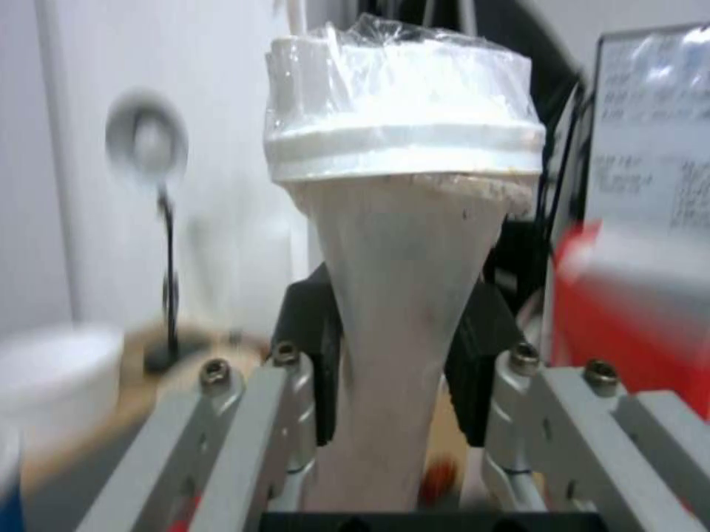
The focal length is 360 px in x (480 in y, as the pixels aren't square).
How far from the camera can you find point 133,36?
3.156 feet

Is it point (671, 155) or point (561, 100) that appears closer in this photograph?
point (561, 100)

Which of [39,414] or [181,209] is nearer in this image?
[39,414]

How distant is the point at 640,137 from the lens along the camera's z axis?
79.99 inches

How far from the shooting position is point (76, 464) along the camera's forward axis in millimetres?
581

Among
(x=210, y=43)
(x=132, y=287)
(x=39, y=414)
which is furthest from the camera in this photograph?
(x=132, y=287)

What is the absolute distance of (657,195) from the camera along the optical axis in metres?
2.037

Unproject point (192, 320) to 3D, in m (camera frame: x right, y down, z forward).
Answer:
(-0.476, 0.114, 1.030)

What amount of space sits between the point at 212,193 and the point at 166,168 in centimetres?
30.3

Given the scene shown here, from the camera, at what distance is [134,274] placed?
109.7 centimetres

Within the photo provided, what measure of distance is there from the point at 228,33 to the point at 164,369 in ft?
2.001

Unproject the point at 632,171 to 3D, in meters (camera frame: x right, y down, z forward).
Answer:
(1.590, -0.420, 2.065)

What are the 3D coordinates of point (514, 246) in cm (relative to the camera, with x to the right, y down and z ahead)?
(104.6, -10.6, 239.3)

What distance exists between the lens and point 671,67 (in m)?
1.954

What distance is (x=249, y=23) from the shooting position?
0.822 m

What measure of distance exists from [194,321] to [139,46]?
0.583 meters

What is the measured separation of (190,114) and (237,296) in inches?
14.80

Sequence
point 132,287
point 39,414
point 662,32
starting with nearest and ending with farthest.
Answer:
point 39,414 → point 132,287 → point 662,32

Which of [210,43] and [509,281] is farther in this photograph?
[509,281]

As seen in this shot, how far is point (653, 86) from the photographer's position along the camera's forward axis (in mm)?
1987

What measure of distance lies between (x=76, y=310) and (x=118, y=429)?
801mm

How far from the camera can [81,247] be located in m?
1.183
